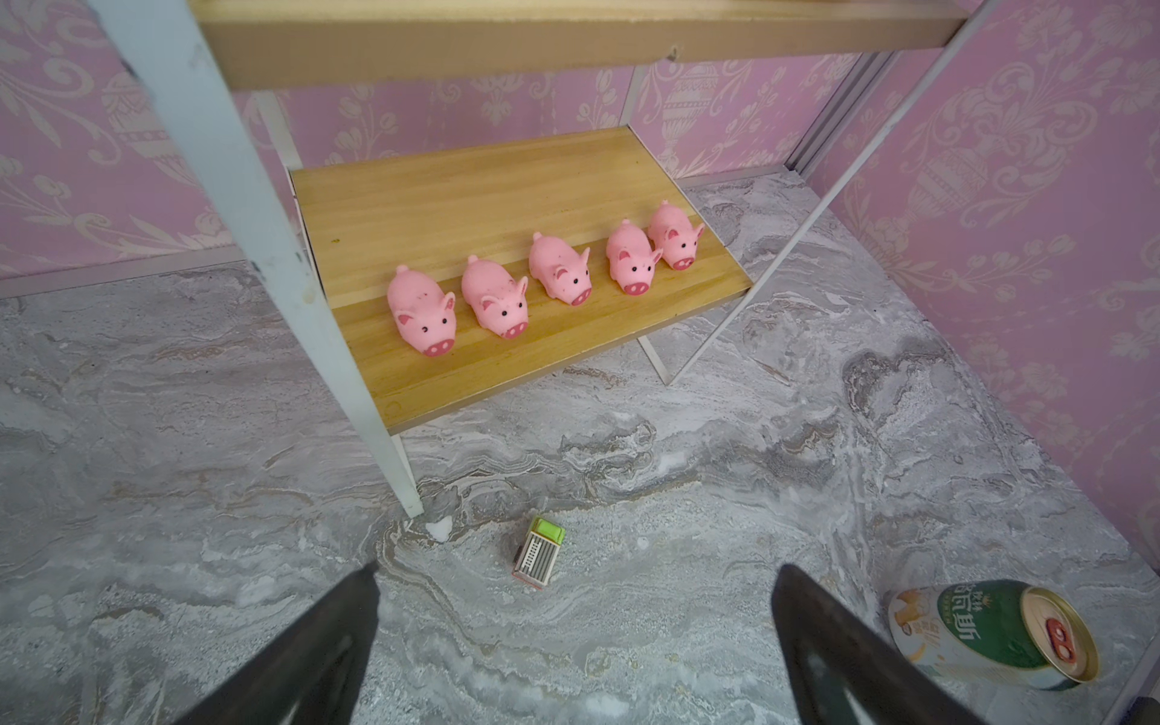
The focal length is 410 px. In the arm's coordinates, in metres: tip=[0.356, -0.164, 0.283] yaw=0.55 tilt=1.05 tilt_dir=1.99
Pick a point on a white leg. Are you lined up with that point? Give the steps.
White leg: at (283, 251)
Spot straight below the gripper: (498, 620)
Error right in the image ≈ -0.079 m
Error up in the image ≈ 0.067 m
Image right, in the arm's axes = (cos(yaw), sin(yaw)) = (cos(0.55), sin(0.55)) = (0.853, 0.523)
Image up, in the arm's axes = (-sin(yaw), cos(yaw)) = (-0.523, 0.853)
Move = error right × image right + error up × image up = -0.079 × (0.853, 0.523) + 0.067 × (-0.523, 0.853) = (-0.102, 0.016) m
Target = tip + move = (0.356, -0.164) + (-0.102, 0.016) = (0.254, -0.148) m
Distance to move = √((-0.102)² + 0.016²) = 0.103 m
Lined up (within 0.02 m)? 0.103 ≥ 0.02, so no
